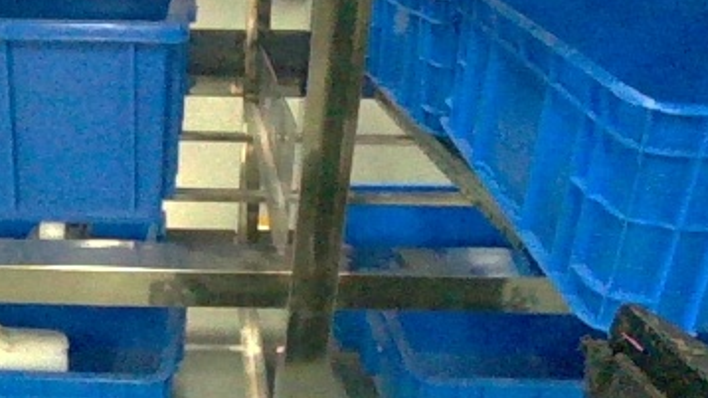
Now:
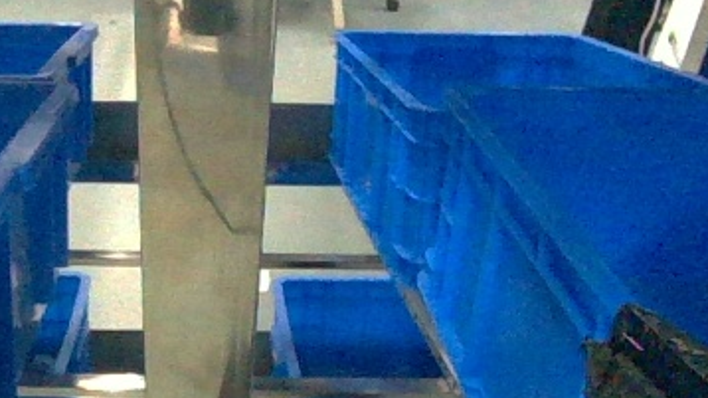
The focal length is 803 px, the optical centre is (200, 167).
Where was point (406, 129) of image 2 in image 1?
[430, 17]
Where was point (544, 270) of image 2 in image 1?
[523, 55]
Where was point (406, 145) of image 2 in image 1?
[431, 29]
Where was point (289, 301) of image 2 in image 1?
hidden
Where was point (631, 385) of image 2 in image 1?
on the gripper
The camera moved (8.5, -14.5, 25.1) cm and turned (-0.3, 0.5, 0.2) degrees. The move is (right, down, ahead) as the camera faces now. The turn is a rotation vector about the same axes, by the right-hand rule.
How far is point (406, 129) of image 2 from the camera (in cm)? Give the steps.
Match in image 1: (430, 17)
Lens distortion: small
Corrected for the turn = (430, 17) rotated by (0.3, -0.5, -0.2) degrees = (422, 12)
Disparity in y = 12 - 129 = -117 px
Pixels from centre = 12 - 167 = -155 px
Depth = (focal length * move down - pixels from centre * move ahead) / disparity = (803 * (-14.5) - (-155) * 25.1) / (-117) = (-11643.5 - (-3890.5)) / (-117) = -7753 / (-117) = 66.3 cm
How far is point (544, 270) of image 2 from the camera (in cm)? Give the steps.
Match in image 1: (523, 55)
Lens distortion: small
Corrected for the turn = (523, 55) rotated by (0.3, -0.5, -0.2) degrees = (515, 50)
Disparity in y = 50 - 270 = -220 px
Pixels from centre = 50 - 167 = -117 px
Depth = (focal length * move down - pixels from centre * move ahead) / disparity = (803 * (-14.5) - (-117) * 25.1) / (-220) = (-11643.5 - (-2936.7)) / (-220) = -8706.8 / (-220) = 39.6 cm
